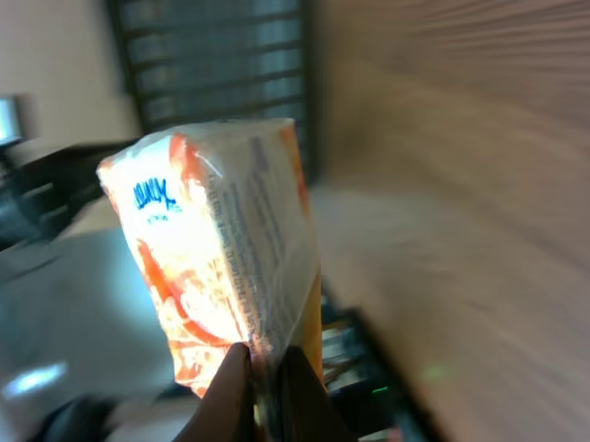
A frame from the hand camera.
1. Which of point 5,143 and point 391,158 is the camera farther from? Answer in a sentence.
Between point 391,158 and point 5,143, the one that lies farther from the camera is point 391,158.
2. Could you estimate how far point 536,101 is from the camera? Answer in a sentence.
Seen from the camera, point 536,101 lies at a depth of 25.8 cm.
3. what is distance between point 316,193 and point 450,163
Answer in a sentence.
The distance from point 316,193 to point 450,163 is 38.3 cm.
